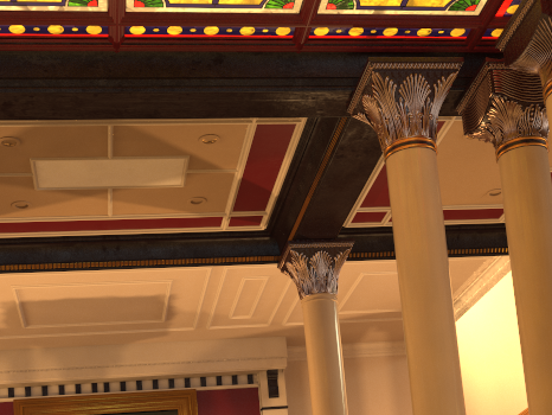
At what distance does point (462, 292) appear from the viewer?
1369cm

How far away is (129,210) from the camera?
1001 centimetres

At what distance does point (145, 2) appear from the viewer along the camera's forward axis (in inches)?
279

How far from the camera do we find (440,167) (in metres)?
9.81

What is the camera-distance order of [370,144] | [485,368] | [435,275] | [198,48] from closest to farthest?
[435,275] < [198,48] < [370,144] < [485,368]

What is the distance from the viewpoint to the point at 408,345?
692 cm

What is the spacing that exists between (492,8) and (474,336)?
30.2ft

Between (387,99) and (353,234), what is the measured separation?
3.66 meters

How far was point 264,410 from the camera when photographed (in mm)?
14591

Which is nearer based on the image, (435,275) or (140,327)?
(435,275)

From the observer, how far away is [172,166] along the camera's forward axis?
9255mm

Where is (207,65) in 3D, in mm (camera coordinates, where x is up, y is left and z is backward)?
(932, 486, -7584)

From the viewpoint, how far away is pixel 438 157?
9.60 metres

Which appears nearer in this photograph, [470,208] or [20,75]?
[20,75]

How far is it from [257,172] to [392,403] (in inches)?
269

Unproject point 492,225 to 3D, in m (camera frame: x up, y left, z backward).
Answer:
(-0.19, -2.28, -11.17)

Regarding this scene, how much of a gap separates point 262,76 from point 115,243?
11.4 feet

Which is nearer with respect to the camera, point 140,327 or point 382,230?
point 382,230

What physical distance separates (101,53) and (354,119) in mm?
1929

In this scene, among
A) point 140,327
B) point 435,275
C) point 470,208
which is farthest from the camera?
point 140,327

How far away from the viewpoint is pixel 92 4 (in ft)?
23.1

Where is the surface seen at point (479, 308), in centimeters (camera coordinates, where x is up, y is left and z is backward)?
(-154, -317, -1612)

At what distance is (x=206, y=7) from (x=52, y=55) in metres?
1.09
